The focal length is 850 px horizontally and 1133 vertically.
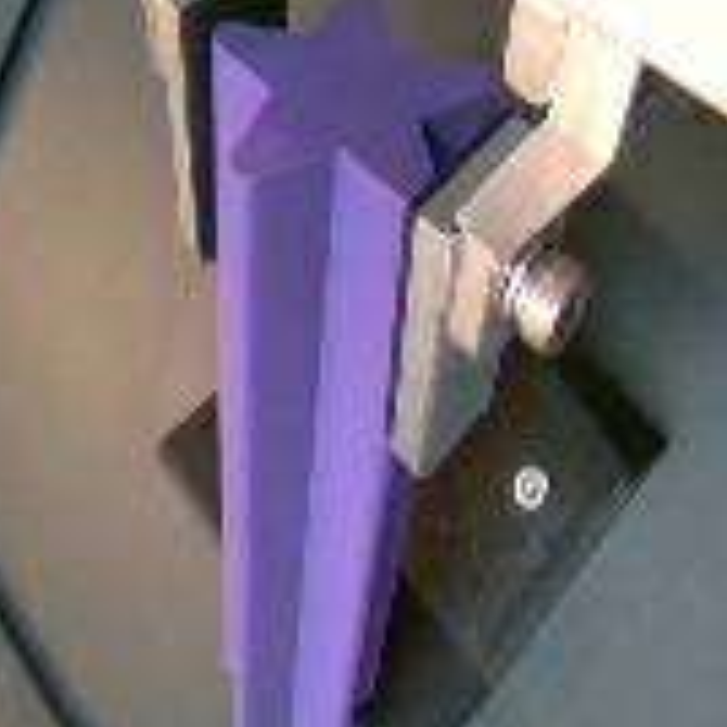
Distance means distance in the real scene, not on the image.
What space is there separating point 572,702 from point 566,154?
0.189 meters

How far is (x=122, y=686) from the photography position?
0.339 m

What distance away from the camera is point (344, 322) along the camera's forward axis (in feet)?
0.461

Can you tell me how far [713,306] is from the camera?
248 mm

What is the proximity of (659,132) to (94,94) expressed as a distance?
0.213m

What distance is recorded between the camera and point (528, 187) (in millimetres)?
105

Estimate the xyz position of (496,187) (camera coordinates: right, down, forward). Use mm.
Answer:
(16, -16, 106)

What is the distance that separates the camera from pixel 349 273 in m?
0.134

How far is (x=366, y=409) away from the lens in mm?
145

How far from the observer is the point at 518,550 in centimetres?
26.3

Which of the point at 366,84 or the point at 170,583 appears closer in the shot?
the point at 366,84

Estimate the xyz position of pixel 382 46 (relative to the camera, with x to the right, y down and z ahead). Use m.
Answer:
(0.003, -0.038, 0.141)

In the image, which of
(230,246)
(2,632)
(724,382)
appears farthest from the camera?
(2,632)

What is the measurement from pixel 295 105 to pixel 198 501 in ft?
0.545

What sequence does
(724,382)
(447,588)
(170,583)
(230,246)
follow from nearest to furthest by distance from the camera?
(230,246), (724,382), (447,588), (170,583)

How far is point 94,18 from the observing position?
341mm

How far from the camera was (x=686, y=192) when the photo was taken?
0.825 ft

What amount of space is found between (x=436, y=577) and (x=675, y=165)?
11.6cm

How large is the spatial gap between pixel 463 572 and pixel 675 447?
0.068 metres

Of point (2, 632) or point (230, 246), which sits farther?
point (2, 632)

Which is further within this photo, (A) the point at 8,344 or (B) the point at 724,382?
(A) the point at 8,344

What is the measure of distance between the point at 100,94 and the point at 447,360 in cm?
26.0

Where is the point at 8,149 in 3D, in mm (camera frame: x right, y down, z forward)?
(-154, -70, 362)
